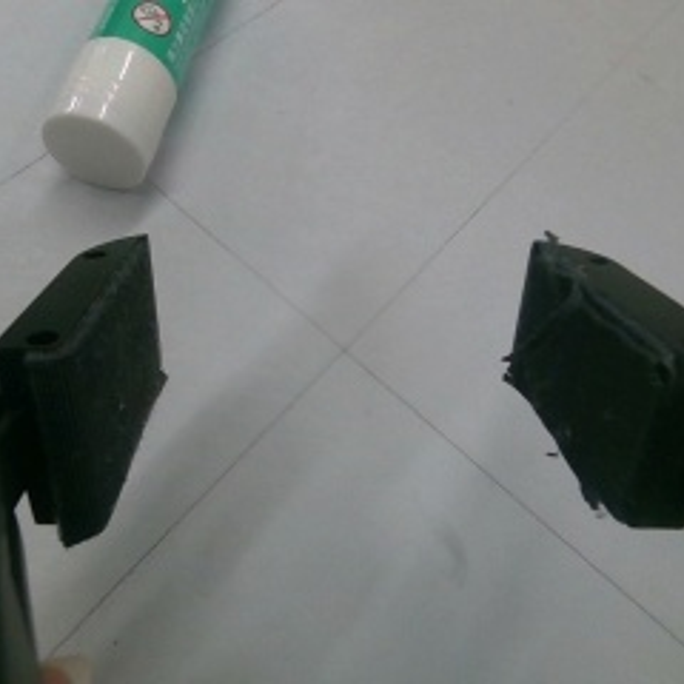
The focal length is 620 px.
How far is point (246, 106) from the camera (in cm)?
17.5
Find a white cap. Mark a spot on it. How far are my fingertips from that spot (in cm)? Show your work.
Where the fingertips would meet: pixel (323, 315), depth: about 10.8 cm
White cap: pixel (106, 123), depth: about 14.0 cm
Ahead = object depth - fingertip depth = 14.0 - 10.8 = 3.2 cm
Right of the fingertips: about -4.8 cm
Down from the fingertips: about -4.5 cm
Distance = sqrt(ahead^2 + right^2 + down^2) = sqrt(3.2^2 + (-4.8)^2 + (-4.5)^2) = 7.3 cm
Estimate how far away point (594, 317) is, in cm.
8.5
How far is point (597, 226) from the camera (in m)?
0.172
